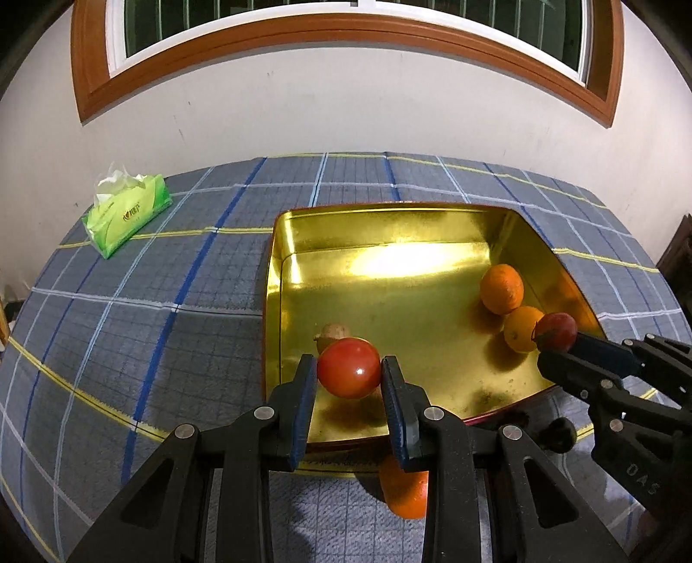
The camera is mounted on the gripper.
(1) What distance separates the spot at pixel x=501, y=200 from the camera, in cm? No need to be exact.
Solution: 34 cm.
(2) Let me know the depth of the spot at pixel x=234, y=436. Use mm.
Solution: 63 mm.
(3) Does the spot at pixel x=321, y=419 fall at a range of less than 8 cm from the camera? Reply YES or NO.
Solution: NO.
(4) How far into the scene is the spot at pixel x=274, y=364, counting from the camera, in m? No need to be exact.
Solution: 0.15 m.
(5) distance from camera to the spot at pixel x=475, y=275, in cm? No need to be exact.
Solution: 23 cm.
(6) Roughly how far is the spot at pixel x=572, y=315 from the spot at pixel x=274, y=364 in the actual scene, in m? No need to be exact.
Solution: 0.23 m.
